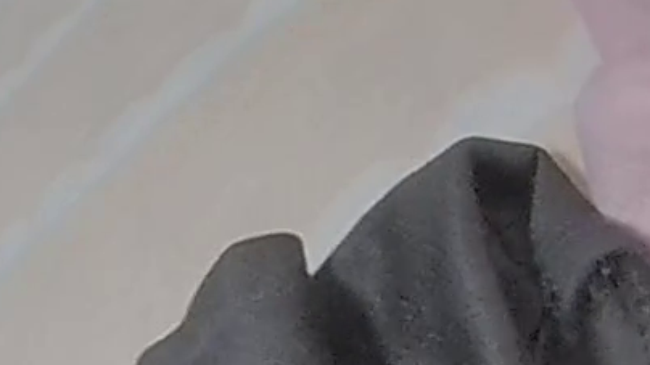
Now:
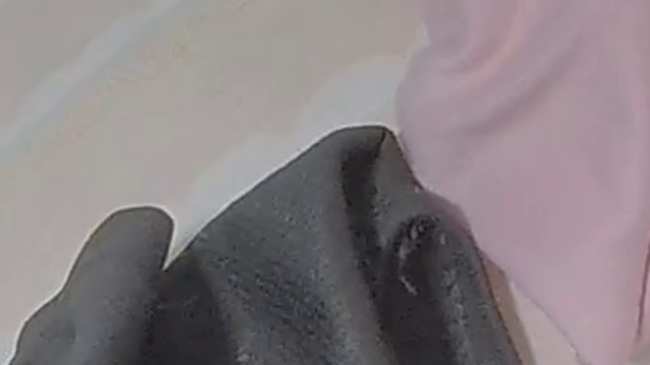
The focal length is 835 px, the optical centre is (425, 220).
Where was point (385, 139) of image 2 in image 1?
[536, 158]
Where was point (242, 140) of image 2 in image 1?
[367, 167]
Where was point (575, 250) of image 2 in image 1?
out of view
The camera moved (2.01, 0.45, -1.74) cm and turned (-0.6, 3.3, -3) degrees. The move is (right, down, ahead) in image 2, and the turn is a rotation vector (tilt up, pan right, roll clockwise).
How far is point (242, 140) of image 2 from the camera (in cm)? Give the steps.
Match in image 1: (367, 167)
Lens distortion: small
Corrected for the turn = (367, 167) rotated by (0.6, -3.3, 3) degrees = (321, 154)
Parallax in x = 321 - 242 = 79 px
Pixels from centre = 321 - 425 = -104 px
Depth = (focal length · move right - pixels from centre · move ahead) / parallax = (835 · 2.01 - (-104) · (-1.74)) / 79 = (1678.35 - 180.96) / 79 = 1497.39 / 79 = 19.0 cm
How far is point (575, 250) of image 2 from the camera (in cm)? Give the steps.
Match in image 1: out of view, so can't triangulate
Depth by eye ≈ 11.1 cm
